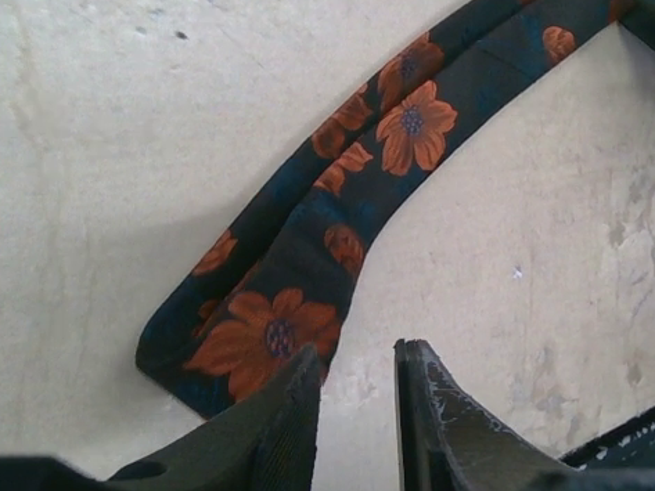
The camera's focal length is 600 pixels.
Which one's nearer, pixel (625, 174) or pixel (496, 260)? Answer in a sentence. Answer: Between pixel (625, 174) and pixel (496, 260), the one that comes first in depth is pixel (496, 260).
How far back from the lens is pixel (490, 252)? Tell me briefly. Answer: Judging by eye, pixel (490, 252) is 27.3 centimeters from the camera.
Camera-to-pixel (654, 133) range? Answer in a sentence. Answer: In this image, the depth of pixel (654, 133) is roughly 33.5 centimeters.
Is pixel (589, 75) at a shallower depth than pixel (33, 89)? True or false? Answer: false
